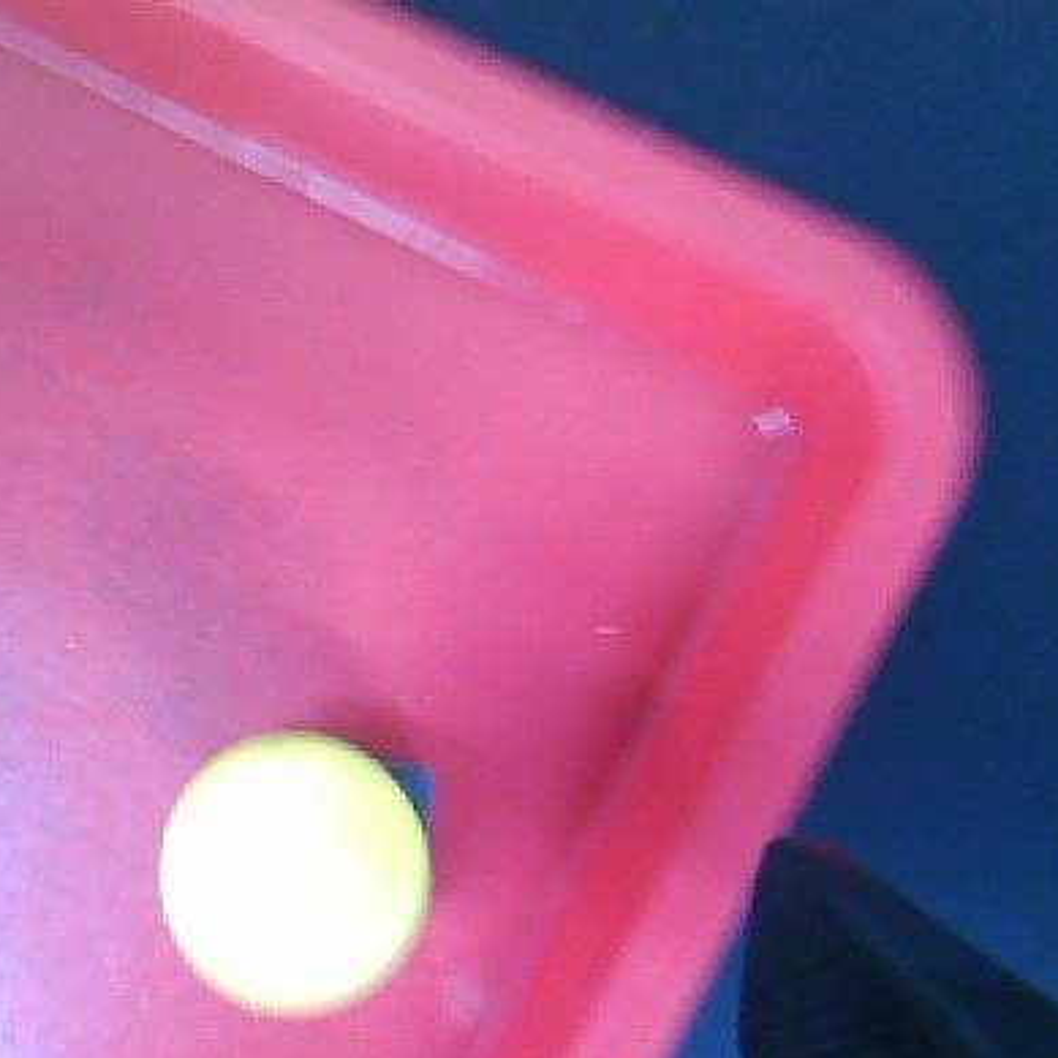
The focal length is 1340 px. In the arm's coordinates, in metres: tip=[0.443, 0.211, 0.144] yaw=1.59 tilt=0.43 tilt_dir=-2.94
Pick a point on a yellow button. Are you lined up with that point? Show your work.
Yellow button: at (297, 868)
Spot straight below the gripper: (375, 843)
Gap right in the picture ≈ -0.011 m
Gap up in the picture ≈ -0.005 m
Picture right, in the arm's axes = (cos(yaw), sin(yaw)) = (cos(1.59), sin(1.59)) = (-0.019, 1.000)
Picture up, in the arm's axes = (-sin(yaw), cos(yaw)) = (-1.000, -0.019)
Move = gap right × picture right + gap up × picture up = -0.011 × (-0.019, 1.000) + (-0.005) × (-1.000, -0.019) = (0.005, -0.011) m
Goal = tip + move = (0.443, 0.211) + (0.005, -0.011) = (0.448, 0.200) m
Distance to move = √(0.005² + (-0.011)²) = 0.012 m
Lined up (within 0.02 m)? 0.012 < 0.02, so yes
